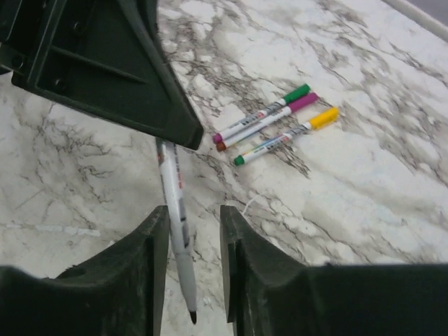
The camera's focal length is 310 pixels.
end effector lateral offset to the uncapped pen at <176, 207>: Left 10 millimetres.
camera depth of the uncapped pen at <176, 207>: 162 millimetres.
